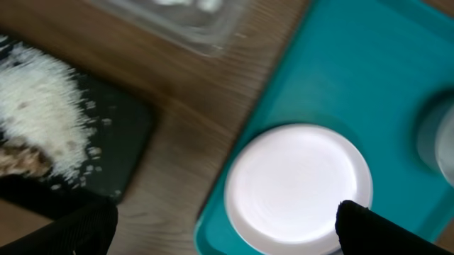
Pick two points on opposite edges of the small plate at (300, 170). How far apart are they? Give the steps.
Real size ≈ 19.5 cm
Opposite edges: (225, 189), (372, 189)
Size in the image = 372 - 225 = 147 px
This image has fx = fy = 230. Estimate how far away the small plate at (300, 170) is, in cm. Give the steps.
Depth = focal length · real size / size in the image = 230 · 19.5 / 147 = 30.5 cm
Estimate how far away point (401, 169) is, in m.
0.311
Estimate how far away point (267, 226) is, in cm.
32.4
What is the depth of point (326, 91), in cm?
29.0
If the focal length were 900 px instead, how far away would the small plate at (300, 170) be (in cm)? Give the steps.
Depth = focal length · real size / size in the image = 900 · 19.5 / 147 = 119.4 cm
